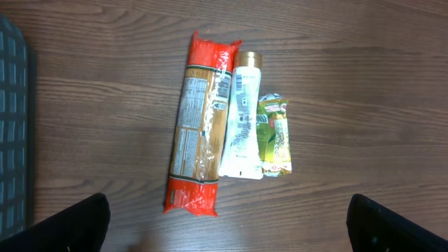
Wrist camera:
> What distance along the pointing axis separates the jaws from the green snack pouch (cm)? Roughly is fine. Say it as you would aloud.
Twenty-six centimetres.
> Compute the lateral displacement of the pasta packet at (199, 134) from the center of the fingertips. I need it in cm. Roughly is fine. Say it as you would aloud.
Left by four centimetres.
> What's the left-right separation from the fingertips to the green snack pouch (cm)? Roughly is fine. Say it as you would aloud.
Right by eight centimetres.
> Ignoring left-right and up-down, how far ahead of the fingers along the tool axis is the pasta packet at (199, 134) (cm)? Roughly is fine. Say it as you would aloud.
Twenty-five centimetres.
